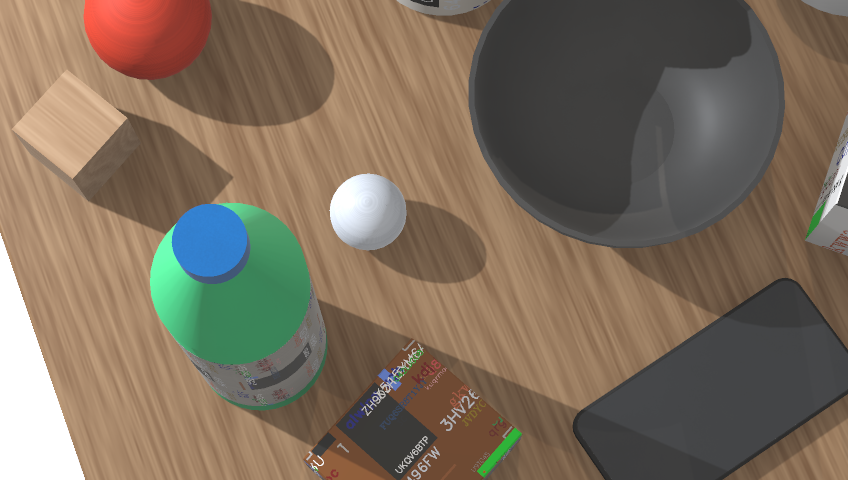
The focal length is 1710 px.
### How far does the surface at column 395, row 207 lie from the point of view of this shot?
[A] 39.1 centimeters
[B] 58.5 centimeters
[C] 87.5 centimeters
[C] 87.5 centimeters

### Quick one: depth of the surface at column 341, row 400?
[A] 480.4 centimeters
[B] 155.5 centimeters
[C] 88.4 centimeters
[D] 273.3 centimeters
[C] 88.4 centimeters

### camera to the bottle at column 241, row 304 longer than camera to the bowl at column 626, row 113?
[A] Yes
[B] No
[B] No

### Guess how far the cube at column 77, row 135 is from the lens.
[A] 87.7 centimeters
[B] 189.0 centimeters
[A] 87.7 centimeters

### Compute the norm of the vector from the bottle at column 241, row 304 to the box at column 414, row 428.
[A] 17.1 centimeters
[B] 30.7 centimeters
[A] 17.1 centimeters

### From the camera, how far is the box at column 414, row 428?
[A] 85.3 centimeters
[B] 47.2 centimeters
[A] 85.3 centimeters

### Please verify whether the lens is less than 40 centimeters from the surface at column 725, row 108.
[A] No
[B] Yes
[A] No

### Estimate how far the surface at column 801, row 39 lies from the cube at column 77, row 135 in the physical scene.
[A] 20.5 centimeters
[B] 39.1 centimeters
[B] 39.1 centimeters

